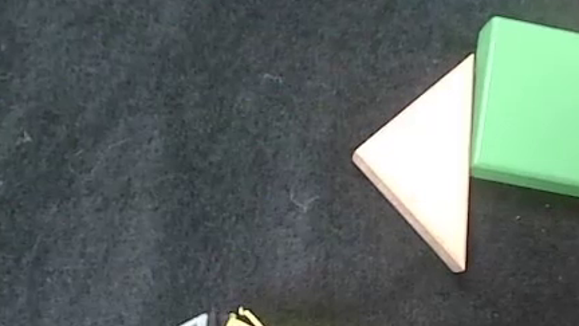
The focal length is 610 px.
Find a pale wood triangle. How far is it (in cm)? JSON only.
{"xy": [426, 165], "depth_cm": 13.8}
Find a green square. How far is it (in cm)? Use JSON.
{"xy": [554, 109], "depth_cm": 13.6}
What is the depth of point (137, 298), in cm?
13.7
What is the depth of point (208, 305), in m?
0.137
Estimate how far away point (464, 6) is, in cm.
14.4
